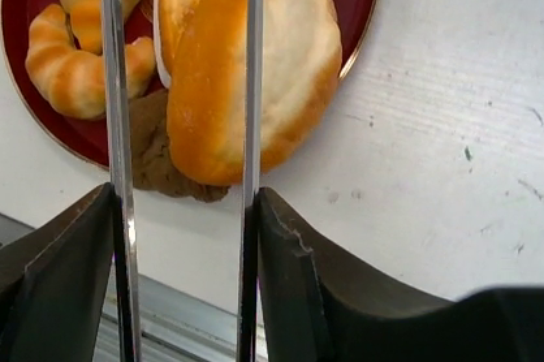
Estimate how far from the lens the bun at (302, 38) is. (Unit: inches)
10.9 inches

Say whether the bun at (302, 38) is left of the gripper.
no

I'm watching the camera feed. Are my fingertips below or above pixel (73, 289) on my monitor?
above

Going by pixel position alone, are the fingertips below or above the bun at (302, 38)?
below

